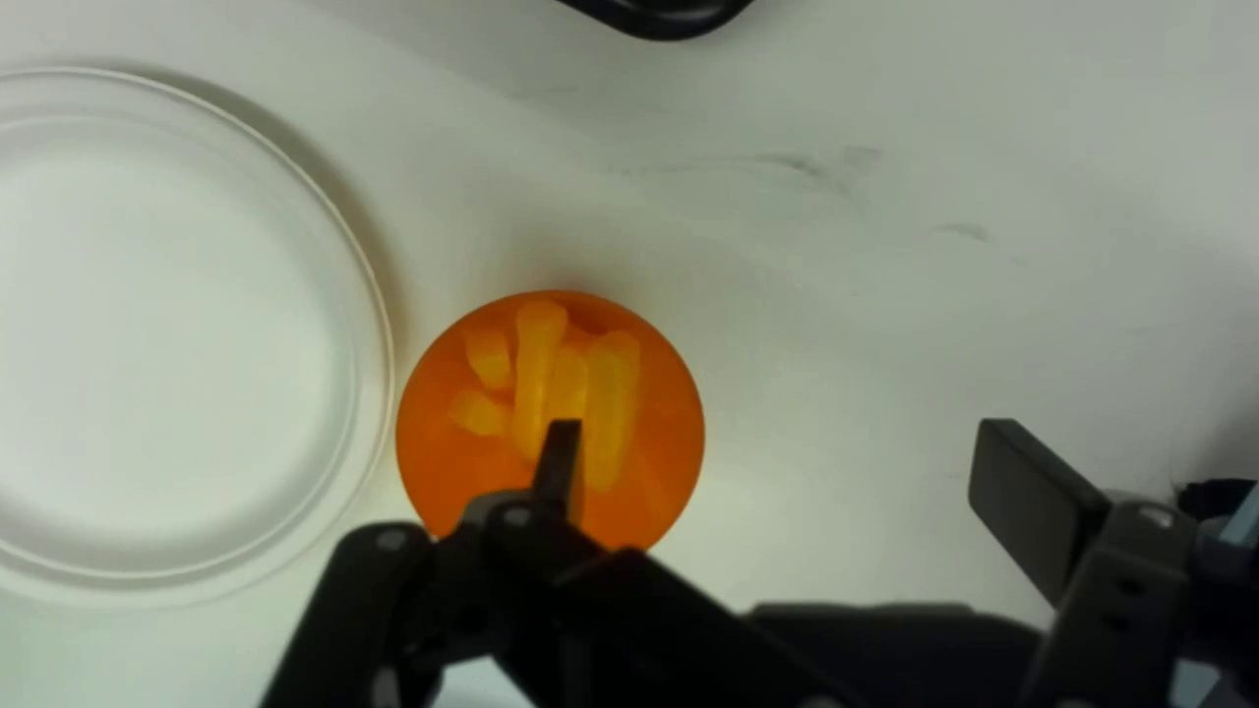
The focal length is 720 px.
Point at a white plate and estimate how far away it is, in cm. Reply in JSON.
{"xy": [149, 324], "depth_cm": 24.3}
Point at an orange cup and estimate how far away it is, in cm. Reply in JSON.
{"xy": [669, 423], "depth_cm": 20.5}
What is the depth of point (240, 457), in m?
0.257
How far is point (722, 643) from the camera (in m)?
0.081
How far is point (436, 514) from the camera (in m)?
0.199
